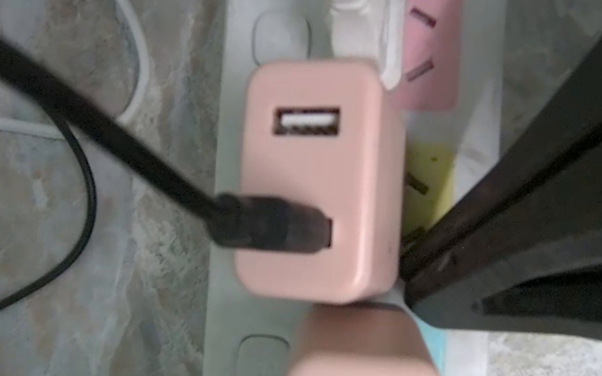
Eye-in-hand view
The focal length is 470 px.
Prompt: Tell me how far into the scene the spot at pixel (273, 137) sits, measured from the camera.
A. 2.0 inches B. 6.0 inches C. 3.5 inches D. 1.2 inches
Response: C. 3.5 inches

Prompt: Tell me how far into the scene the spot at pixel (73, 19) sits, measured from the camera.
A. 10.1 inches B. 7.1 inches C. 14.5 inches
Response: B. 7.1 inches

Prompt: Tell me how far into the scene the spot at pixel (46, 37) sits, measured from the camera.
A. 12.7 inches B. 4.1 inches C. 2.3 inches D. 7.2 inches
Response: D. 7.2 inches

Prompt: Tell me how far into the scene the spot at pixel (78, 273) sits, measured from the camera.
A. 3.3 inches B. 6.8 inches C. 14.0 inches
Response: B. 6.8 inches

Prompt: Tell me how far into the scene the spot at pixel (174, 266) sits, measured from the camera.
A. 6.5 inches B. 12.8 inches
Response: A. 6.5 inches

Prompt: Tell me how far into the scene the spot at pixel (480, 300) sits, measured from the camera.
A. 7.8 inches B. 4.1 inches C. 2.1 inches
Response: B. 4.1 inches

